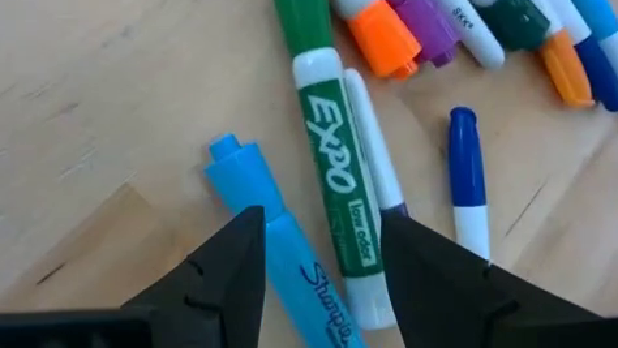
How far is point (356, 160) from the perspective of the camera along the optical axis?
13.5 centimetres

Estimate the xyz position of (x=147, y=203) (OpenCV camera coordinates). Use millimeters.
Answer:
(-49, 9, 127)

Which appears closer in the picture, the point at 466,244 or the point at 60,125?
the point at 60,125

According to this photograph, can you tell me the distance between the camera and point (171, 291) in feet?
0.212

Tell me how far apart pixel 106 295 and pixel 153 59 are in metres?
0.073

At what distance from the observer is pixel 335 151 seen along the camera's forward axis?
13.4 cm

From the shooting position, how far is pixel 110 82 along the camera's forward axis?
0.406ft

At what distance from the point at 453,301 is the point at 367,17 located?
10.2 cm

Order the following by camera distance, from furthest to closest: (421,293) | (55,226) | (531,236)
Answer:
1. (531,236)
2. (55,226)
3. (421,293)

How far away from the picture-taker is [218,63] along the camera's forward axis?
0.136 meters

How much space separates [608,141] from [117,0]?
0.733 ft

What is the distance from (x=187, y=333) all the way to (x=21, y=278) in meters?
0.095

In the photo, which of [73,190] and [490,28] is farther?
[490,28]

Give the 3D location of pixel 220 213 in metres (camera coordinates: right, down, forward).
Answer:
(-0.029, 0.013, 0.136)

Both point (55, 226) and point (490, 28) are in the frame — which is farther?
point (490, 28)

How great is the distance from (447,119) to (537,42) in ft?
0.168

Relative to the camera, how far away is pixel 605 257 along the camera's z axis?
0.206m

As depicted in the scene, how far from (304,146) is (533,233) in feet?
0.371

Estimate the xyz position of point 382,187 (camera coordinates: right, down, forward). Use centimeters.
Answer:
(2.5, 0.4, 14.6)

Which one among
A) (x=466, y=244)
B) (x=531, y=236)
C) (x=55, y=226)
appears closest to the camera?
(x=55, y=226)

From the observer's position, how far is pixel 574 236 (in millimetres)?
198

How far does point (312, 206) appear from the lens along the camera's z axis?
5.82 inches

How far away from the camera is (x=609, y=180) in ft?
0.683
